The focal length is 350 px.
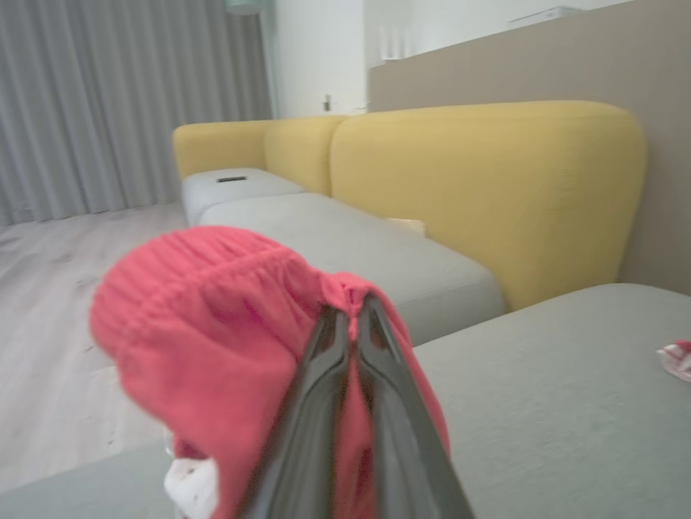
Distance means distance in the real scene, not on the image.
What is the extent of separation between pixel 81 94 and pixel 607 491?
3.795m

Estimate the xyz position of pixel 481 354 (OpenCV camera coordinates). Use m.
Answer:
(0.173, 0.120, 0.437)

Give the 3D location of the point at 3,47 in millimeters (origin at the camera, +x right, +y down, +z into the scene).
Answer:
(-2538, -1577, 2550)

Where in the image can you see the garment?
[214,324]

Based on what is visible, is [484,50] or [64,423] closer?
[64,423]

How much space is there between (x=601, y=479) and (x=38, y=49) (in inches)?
154.06

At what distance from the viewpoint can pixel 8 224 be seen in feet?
9.371

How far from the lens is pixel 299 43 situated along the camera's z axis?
8.331 feet

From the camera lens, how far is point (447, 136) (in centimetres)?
93.1

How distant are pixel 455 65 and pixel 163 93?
2802 millimetres

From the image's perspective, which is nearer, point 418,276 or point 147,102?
point 418,276

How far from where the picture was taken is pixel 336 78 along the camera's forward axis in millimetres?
2103

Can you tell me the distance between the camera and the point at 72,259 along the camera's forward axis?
1.995 meters

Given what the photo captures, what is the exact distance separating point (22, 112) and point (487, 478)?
150.25 inches

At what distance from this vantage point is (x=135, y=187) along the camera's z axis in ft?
10.530

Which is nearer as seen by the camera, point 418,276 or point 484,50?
point 418,276

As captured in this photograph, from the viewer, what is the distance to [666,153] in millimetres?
735

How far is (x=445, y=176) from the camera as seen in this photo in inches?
36.98
